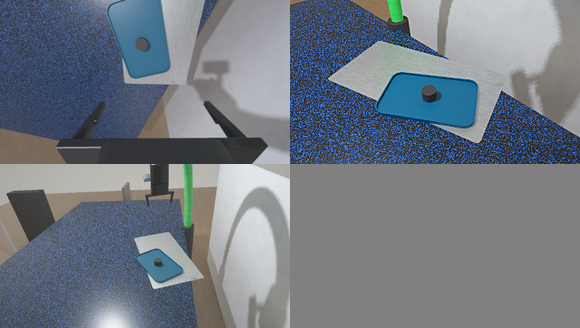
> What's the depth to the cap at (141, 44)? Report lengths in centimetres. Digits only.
36.4
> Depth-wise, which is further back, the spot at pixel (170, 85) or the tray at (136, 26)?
spot at pixel (170, 85)
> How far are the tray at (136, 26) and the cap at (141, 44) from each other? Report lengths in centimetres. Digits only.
5.7
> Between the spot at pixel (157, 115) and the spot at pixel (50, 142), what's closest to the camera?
spot at pixel (157, 115)
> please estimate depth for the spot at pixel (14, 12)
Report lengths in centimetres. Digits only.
35.0
